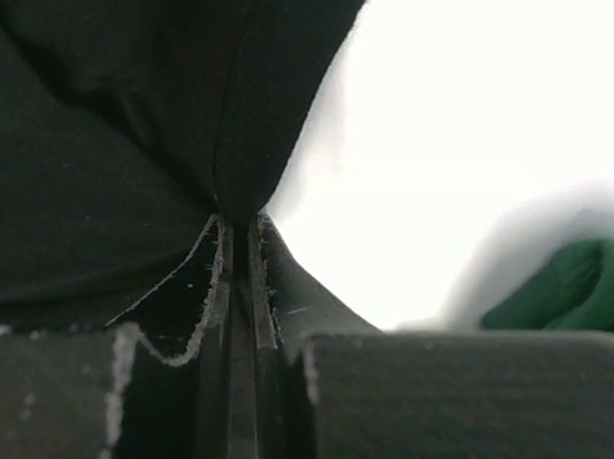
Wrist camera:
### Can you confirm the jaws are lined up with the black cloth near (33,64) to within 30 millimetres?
no

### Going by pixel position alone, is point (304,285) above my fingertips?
no

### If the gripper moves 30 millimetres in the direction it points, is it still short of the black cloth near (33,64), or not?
no

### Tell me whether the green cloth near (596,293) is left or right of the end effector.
right

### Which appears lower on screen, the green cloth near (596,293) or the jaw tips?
the green cloth near (596,293)

